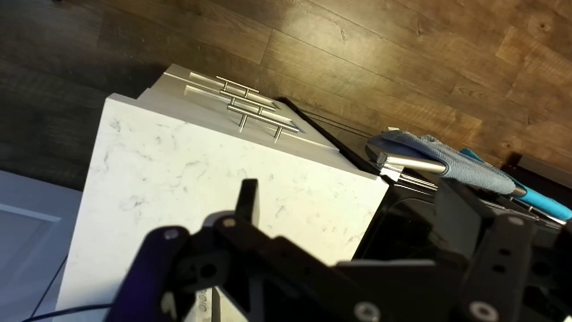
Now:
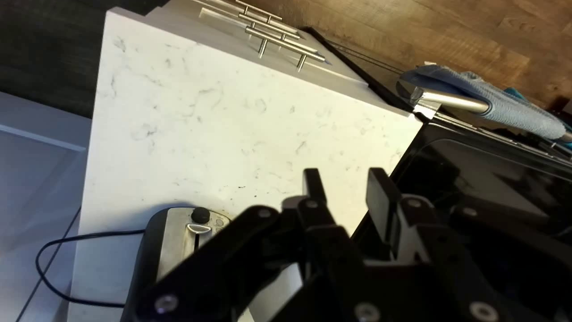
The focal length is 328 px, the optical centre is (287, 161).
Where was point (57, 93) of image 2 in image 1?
[35, 164]
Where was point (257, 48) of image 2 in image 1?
[238, 122]
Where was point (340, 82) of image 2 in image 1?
[314, 150]
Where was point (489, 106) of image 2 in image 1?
[446, 167]
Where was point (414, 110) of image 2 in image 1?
[381, 173]
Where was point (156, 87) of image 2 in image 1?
[146, 161]
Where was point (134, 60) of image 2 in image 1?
[127, 138]
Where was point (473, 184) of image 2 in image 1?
[441, 238]
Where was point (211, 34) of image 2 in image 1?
[196, 111]
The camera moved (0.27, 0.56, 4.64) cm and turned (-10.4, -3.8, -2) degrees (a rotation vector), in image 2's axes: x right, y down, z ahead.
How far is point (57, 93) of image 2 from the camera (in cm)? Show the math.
Match in image 1: (35, 164)
Lens distortion: small
Without the rotation = (35, 164) rotated by (10.4, 3.8, 2) degrees = (65, 97)
Disparity in x = 65 − 57 = 8 px, too small to triangulate
Depth ≈ 133.9 cm
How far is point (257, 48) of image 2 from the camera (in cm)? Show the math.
Match in image 1: (238, 122)
Lens distortion: small
Without the rotation = (238, 122) rotated by (10.4, 3.8, 2) degrees = (261, 59)
Disparity in y = 59 − 48 = 11 px
Pixels from centre = 59 − 161 = -102 px
Depth = (focal length × move down − pixels from centre × move ahead) ÷ disparity = (328 × 0.56 − (-102) × 4.64) ÷ 11 = (183.68 − (-473.28)) ÷ 11 = 656.96 ÷ 11 = 59.7 cm
